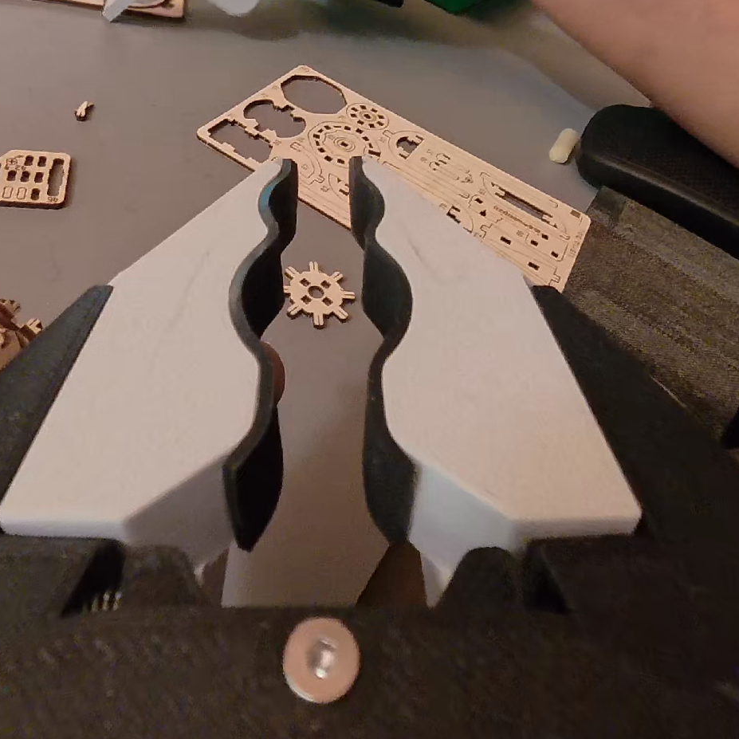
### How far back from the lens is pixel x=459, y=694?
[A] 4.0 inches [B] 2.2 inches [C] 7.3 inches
[B]

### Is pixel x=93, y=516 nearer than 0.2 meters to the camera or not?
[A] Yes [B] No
[A]

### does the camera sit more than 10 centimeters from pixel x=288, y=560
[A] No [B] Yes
[B]

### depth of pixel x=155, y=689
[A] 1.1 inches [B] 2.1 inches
[B]

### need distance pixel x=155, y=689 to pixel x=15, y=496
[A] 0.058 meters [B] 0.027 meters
[B]

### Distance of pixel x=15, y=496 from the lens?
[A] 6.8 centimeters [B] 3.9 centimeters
[A]

